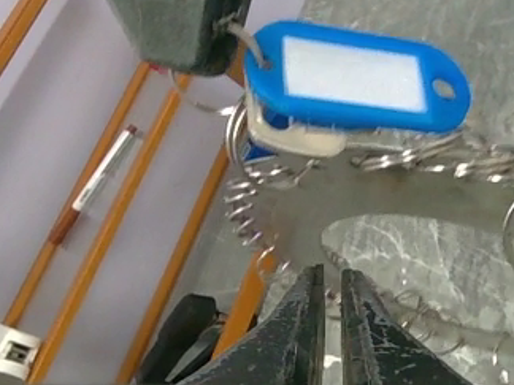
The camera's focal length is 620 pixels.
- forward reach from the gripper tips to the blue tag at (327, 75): 1.5cm
